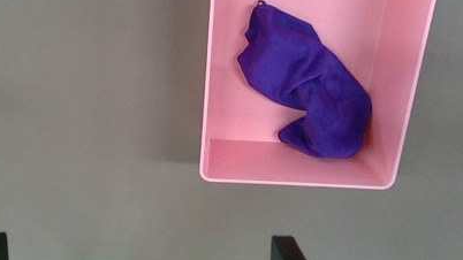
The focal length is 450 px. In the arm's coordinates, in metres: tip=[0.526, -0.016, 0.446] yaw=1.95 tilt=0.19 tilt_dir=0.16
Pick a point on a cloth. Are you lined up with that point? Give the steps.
Cloth: pixel (287, 63)
Spot straight below the gripper: (175, 25)
Error right in the picture ≈ 0.141 m
Error up in the picture ≈ -0.041 m
Picture right, in the arm's axes = (cos(yaw), sin(yaw)) = (cos(1.95), sin(1.95)) = (-0.370, 0.929)
Picture up, in the arm's axes = (-sin(yaw), cos(yaw)) = (-0.929, -0.370)
Move = error right · picture right + error up · picture up = 0.141 · (-0.370, 0.929) + (-0.041) · (-0.929, -0.370) = (-0.014, 0.146) m
Goal = tip + move = (0.526, -0.016) + (-0.014, 0.146) = (0.512, 0.130) m
Distance to move = √((-0.014)² + 0.146²) = 0.147 m
Lined up (within 0.02 m)? 0.147 ≥ 0.02, so no
